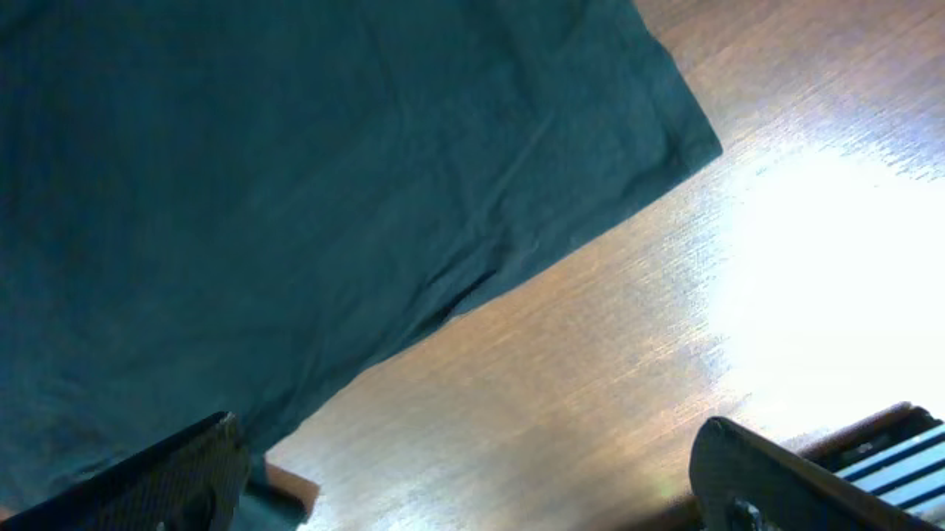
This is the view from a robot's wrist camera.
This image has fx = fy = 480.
| depth at the dark cloth seen at column 300, row 168 (cm) | 36.2 |
| the dark cloth seen at column 300, row 168 side relative to gripper (left/right) | left |
